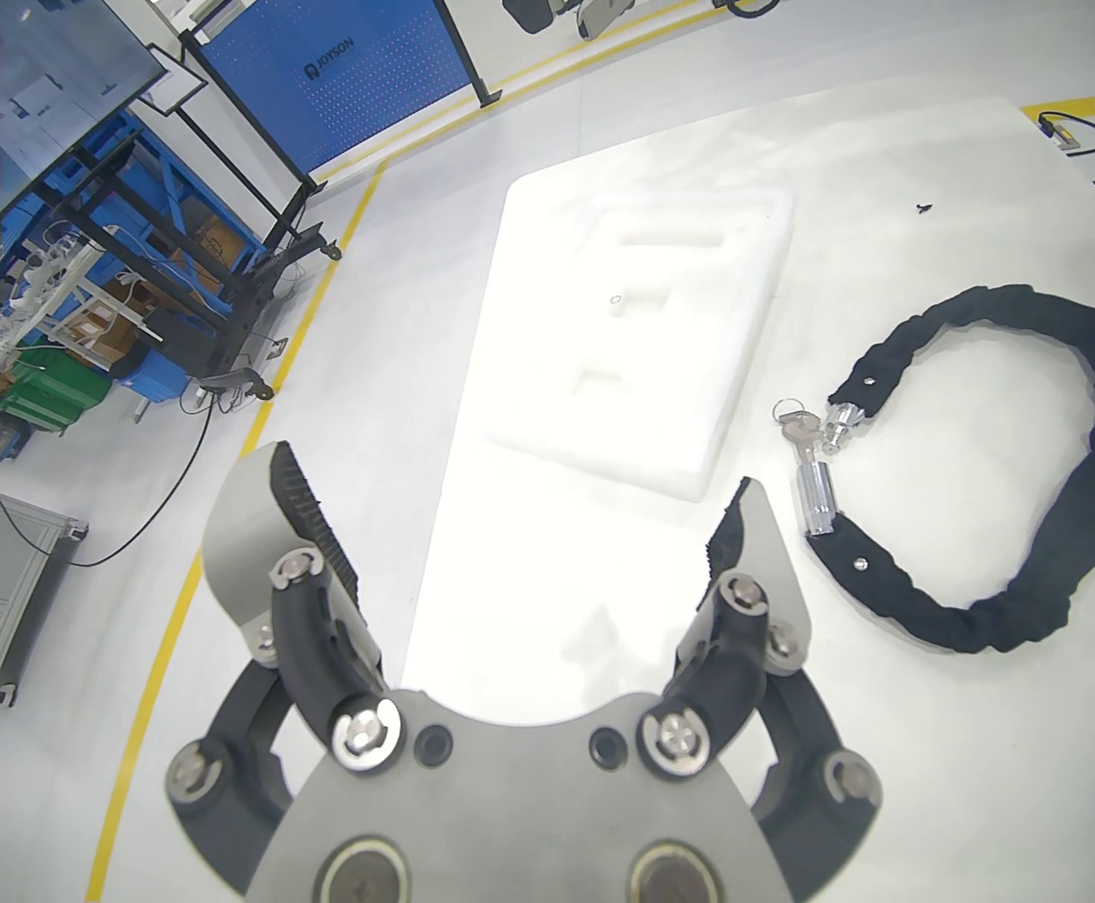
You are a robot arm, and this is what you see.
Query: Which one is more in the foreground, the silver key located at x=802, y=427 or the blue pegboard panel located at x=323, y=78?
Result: I'd say the silver key.
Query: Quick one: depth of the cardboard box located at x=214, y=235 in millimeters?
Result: 2466mm or so.
